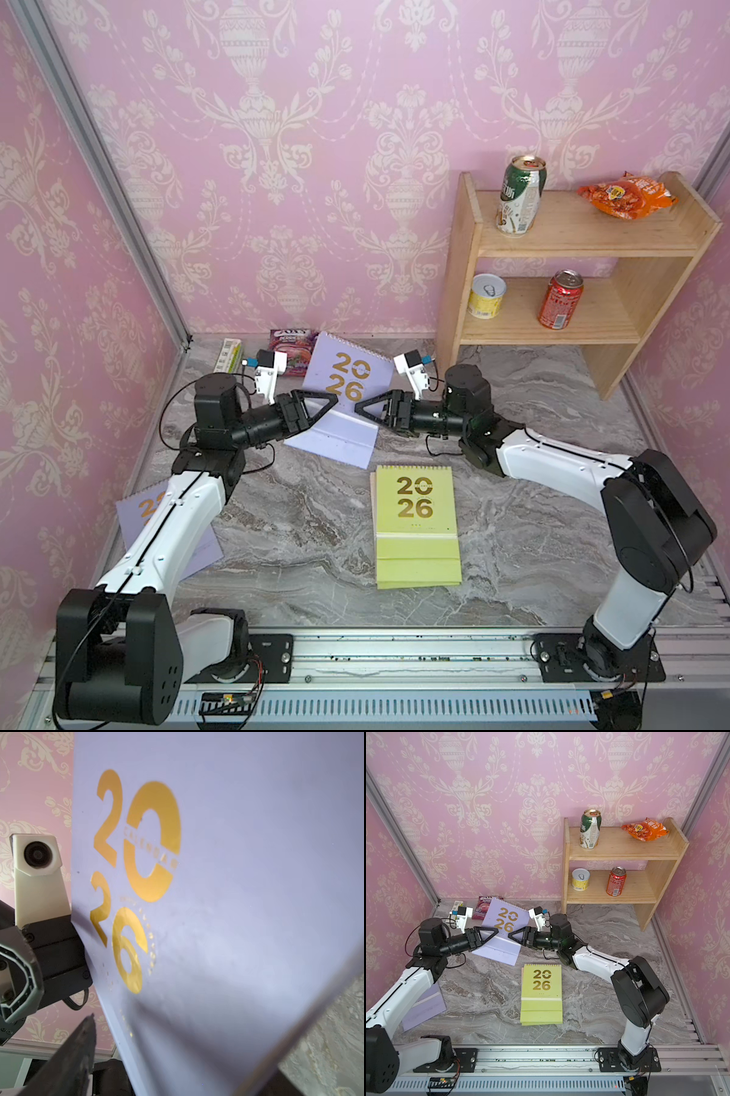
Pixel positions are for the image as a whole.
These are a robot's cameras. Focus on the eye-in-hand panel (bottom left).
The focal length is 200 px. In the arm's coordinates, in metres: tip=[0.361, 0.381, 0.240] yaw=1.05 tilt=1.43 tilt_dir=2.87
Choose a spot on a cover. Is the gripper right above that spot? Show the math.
Cover: at (243, 890)
Spot straight below the gripper: (157, 1027)
Offset right in the picture ≈ 0.075 m
Offset up in the picture ≈ -0.003 m
Picture right, in the arm's axes = (cos(yaw), sin(yaw)) = (cos(1.05), sin(1.05)) = (0.498, 0.867)
Picture up, in the arm's axes = (-sin(yaw), cos(yaw)) = (-0.867, 0.498)
Move = offset right × picture right + offset up × picture up = 0.075 × (0.498, 0.867) + (-0.003) × (-0.867, 0.498) = (0.040, 0.064) m
Goal = tip + move = (0.361, 0.381) + (0.040, 0.064) = (0.401, 0.445) m
Length of the move = √(0.040² + 0.064²) = 0.075 m
Lined up (within 0.02 m)? 0.075 ≥ 0.02, so no
